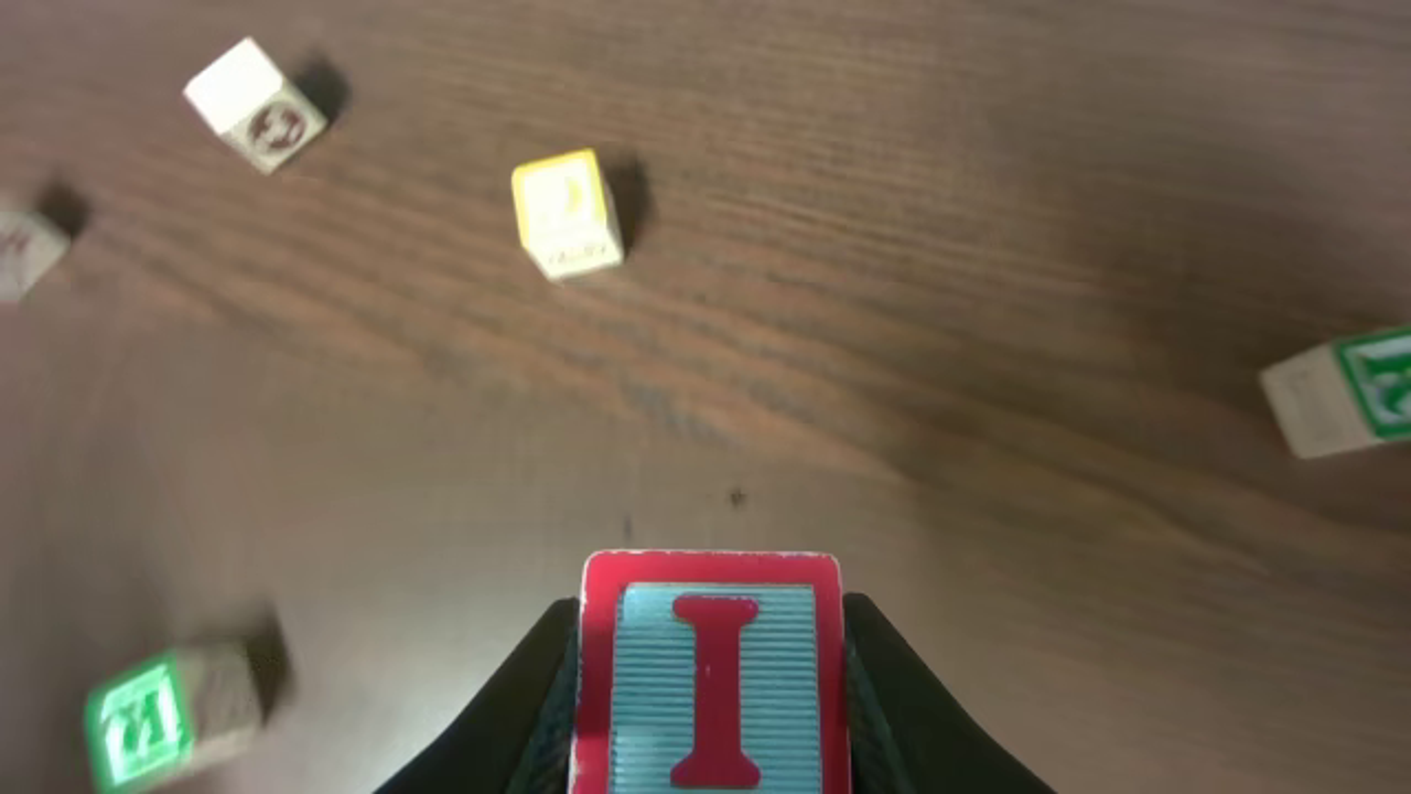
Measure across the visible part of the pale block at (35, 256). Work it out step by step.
True size ≈ 3.0 cm
Opposite edges: (35, 212), (35, 283)
Size in pixels = 283 - 212 = 71 px
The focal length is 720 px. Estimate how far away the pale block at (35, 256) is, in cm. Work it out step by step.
Depth = focal length * true size / size in pixels = 720 * 3.0 / 71 = 30.4 cm
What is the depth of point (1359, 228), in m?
0.240
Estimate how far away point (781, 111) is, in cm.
27.6
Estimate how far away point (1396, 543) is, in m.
0.215
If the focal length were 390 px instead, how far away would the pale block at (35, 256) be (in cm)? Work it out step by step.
Depth = focal length * true size / size in pixels = 390 * 3.0 / 71 = 16.5 cm
